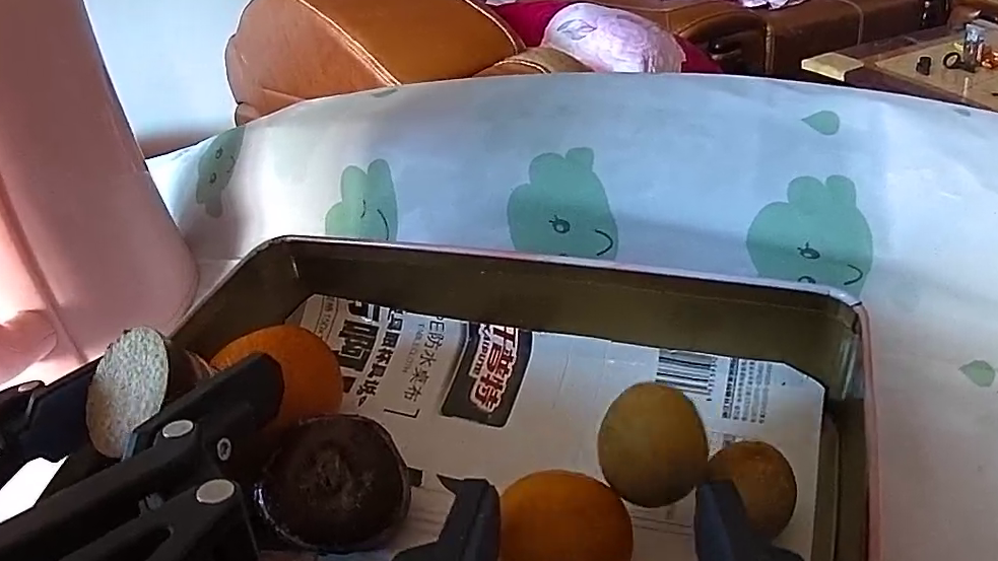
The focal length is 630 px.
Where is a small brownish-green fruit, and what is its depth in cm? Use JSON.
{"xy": [650, 436], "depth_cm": 13.4}
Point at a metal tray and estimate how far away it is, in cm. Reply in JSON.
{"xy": [802, 327], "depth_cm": 16.9}
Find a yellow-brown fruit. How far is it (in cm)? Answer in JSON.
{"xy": [566, 528], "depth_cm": 12.9}
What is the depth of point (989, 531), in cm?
14.4
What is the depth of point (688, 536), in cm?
15.5
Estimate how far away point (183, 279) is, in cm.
26.6
